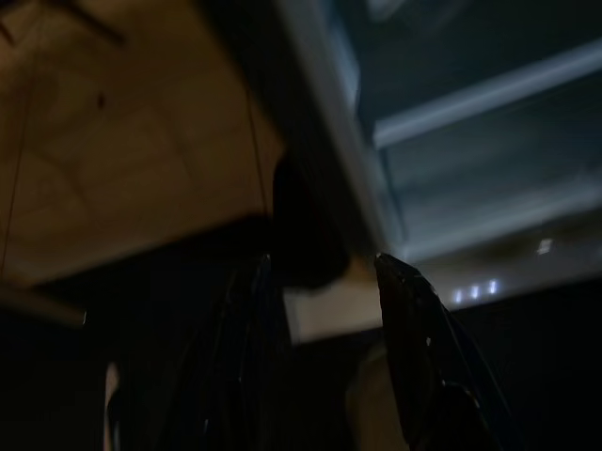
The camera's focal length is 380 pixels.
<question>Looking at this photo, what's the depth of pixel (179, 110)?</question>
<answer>80.7 cm</answer>
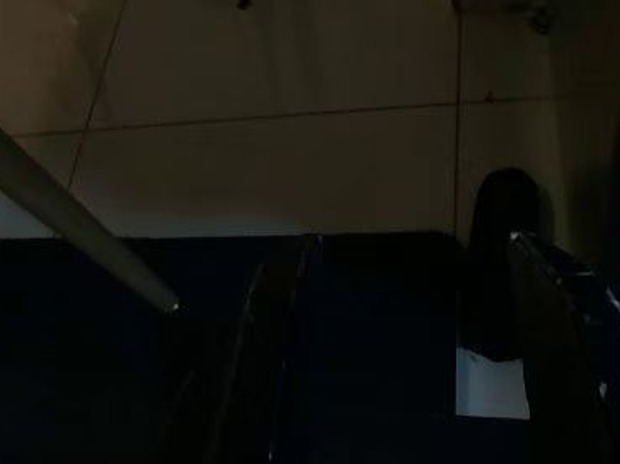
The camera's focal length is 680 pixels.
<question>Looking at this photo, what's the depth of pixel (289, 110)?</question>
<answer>99.8 cm</answer>
